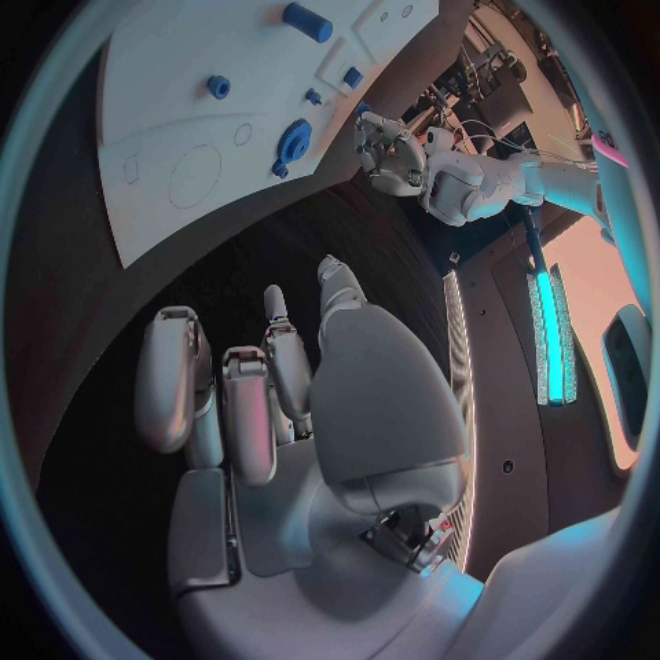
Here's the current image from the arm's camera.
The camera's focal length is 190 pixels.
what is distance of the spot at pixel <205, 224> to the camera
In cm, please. 22.2 centimetres
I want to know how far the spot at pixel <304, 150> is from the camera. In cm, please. 23.6 centimetres
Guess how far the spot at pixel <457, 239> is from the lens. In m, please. 2.437 metres
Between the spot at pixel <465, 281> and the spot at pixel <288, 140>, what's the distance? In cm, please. 305.8 centimetres
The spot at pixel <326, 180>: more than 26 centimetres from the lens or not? yes
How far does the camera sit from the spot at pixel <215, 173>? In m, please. 0.157 metres
